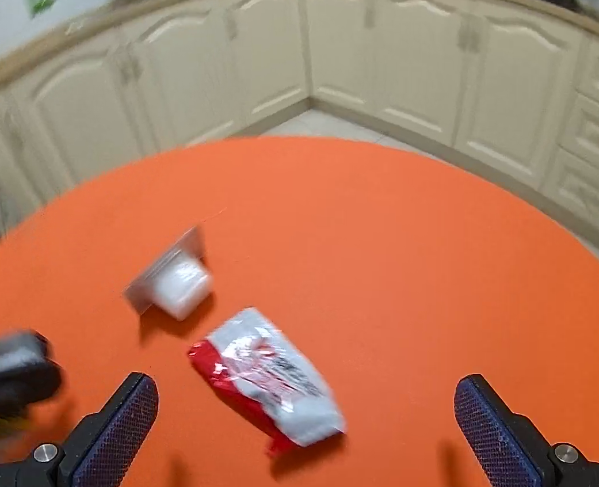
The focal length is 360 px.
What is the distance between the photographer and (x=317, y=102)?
5.696 ft

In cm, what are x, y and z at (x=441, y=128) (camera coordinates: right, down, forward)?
(57.7, -48.5, 132.7)

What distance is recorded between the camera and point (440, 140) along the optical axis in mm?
1367

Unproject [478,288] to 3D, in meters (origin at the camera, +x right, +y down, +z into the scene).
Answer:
(0.089, 0.021, 0.160)

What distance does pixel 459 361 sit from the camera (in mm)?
135

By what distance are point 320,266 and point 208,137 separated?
4.600ft

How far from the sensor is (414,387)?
0.131 metres

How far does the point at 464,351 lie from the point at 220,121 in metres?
1.484

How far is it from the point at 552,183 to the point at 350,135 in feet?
2.967

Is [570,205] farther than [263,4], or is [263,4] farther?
[263,4]

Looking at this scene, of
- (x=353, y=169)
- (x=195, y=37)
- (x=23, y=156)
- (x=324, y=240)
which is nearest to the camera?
(x=324, y=240)

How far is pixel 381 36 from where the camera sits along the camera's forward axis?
49.21 inches

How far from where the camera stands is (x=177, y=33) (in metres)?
1.090

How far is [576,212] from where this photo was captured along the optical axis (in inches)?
40.65

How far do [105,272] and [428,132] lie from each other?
145.5 centimetres

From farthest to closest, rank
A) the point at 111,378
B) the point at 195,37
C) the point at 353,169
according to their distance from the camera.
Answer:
the point at 195,37 > the point at 353,169 > the point at 111,378

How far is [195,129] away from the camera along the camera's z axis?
1375 mm

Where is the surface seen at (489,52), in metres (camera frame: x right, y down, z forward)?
(0.654, -0.683, 0.978)

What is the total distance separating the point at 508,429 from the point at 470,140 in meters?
1.419

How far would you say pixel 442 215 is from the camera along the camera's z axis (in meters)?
0.196

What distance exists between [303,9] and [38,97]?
3.908ft

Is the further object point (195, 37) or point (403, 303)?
point (195, 37)

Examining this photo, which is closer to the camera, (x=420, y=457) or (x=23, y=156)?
(x=420, y=457)
